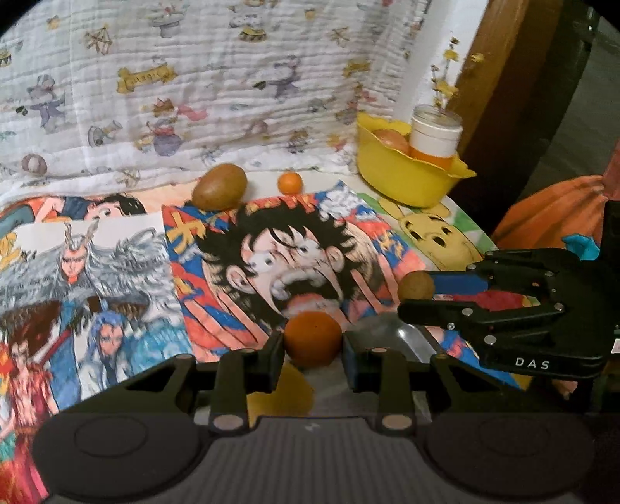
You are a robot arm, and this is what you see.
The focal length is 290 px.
Now find how far the white cup at column 436, row 134 is from the spot at column 199, row 327. Measure in cm. A rough figure will do.
Around 39 centimetres.
Would the white cup at column 436, row 134 be farther from the viewpoint than the large brown fruit at column 220, row 186?
Yes
How far back from the spot at column 97, row 358 is the spot at column 131, row 125 along the optical axis? Measure in cm. A rough figure will do.
Close to 9 centimetres.
Can you tell if the orange at column 313, row 338 is more than 30 centimetres away from the camera?
No
10 centimetres: is the spot at column 97, row 337 farther than that from the camera?
Yes
What's the depth to the spot at column 332, row 153? Measure in cm. A rough figure will do.
Approximately 49 centimetres.
